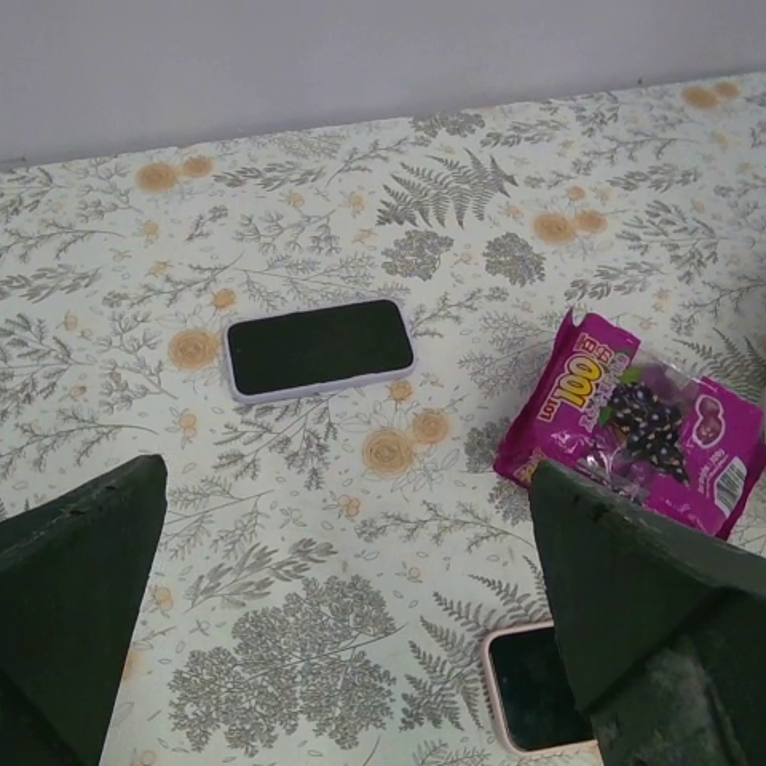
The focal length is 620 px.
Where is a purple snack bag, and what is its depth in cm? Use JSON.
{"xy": [666, 438], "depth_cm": 42.2}
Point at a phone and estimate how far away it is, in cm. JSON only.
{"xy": [355, 343], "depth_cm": 51.4}
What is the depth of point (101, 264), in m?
0.553
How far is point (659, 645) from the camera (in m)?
0.085
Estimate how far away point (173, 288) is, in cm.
54.4
